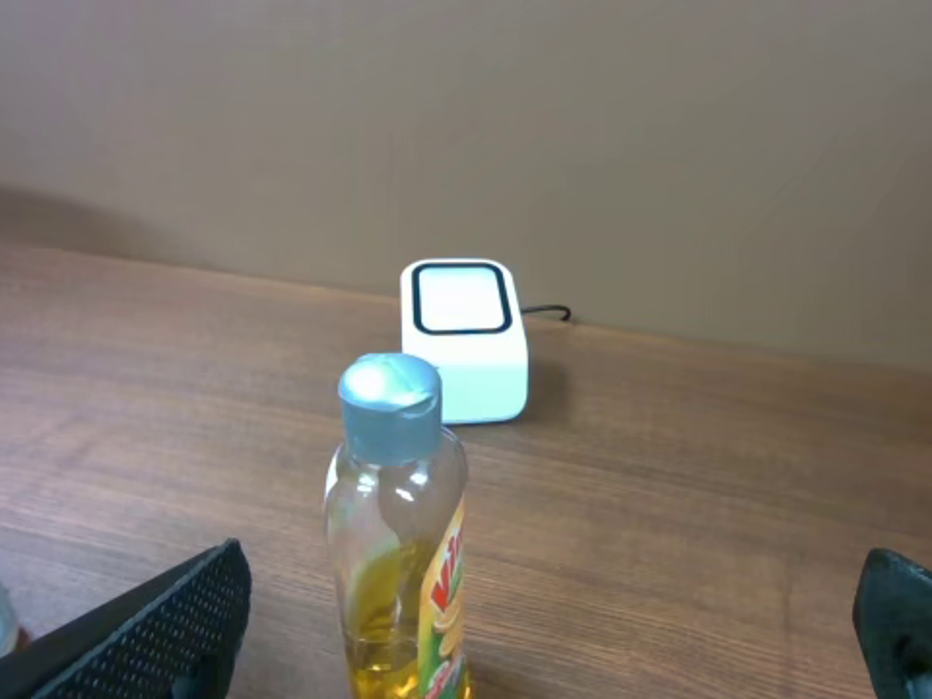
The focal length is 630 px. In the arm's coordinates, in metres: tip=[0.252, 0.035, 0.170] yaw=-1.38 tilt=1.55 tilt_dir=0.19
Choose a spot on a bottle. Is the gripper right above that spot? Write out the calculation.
Bottle: pixel (400, 468)
Spot straight below the gripper: below the image
Gap right in the image ≈ -0.044 m
Gap up in the image ≈ 0.088 m
Image right, in the arm's axes = (cos(yaw), sin(yaw)) = (cos(-1.38), sin(-1.38)) = (0.190, -0.982)
Image up, in the arm's axes = (-sin(yaw), cos(yaw)) = (0.982, 0.190)
Move = gap right · image right + gap up · image up = -0.044 · (0.190, -0.982) + 0.088 · (0.982, 0.190) = (0.078, 0.060) m
Goal = tip + move = (0.252, 0.035) + (0.078, 0.060) = (0.330, 0.095) m
Distance to move = √(0.078² + 0.060²) = 0.098 m
Lined up (within 0.02 m)? 0.098 ≥ 0.02, so no
